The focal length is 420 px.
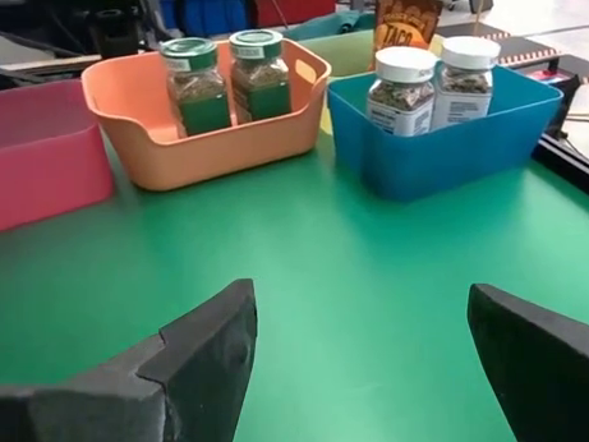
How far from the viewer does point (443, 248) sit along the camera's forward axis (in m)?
0.302

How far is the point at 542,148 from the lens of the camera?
374 mm

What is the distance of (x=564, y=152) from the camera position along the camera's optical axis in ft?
1.199

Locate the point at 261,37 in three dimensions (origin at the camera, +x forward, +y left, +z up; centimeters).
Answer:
(34.9, 2.7, 15.2)

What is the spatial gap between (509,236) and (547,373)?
0.265m

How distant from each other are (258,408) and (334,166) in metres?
0.239

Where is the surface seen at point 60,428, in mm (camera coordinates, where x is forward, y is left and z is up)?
(40, 22, -20)

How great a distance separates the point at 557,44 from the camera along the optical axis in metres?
3.299

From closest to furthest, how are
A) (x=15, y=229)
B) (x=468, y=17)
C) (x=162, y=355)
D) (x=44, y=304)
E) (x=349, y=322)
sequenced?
(x=162, y=355) → (x=349, y=322) → (x=44, y=304) → (x=15, y=229) → (x=468, y=17)

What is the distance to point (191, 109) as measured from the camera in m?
0.345

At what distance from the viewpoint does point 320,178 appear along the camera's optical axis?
38.0 cm

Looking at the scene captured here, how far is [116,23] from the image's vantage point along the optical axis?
530 millimetres

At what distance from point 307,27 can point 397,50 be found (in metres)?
0.279

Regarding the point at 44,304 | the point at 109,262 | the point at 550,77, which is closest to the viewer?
the point at 44,304

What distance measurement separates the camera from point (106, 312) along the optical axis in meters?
0.273

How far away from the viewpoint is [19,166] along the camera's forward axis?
0.316m

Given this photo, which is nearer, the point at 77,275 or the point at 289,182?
the point at 77,275

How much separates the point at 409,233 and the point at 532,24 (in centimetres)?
440.0

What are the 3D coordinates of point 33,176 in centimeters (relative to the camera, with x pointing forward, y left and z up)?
(32.6, 19.5, 3.3)

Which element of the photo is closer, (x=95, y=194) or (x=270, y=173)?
(x=95, y=194)

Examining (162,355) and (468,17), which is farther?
(468,17)

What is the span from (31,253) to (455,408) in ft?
1.019

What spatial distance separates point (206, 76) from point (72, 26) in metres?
0.595
